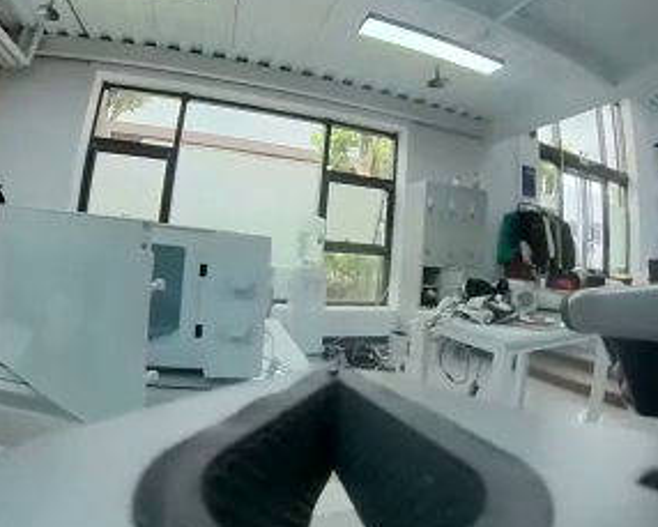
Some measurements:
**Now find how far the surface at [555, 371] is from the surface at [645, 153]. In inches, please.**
245.3 in

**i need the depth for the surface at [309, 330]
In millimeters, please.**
3162 mm

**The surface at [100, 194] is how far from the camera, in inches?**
122.3 in

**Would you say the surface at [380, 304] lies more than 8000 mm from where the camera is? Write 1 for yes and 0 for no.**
0

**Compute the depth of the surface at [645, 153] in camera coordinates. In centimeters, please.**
573.5 cm

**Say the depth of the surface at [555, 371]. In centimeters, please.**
320.3 cm

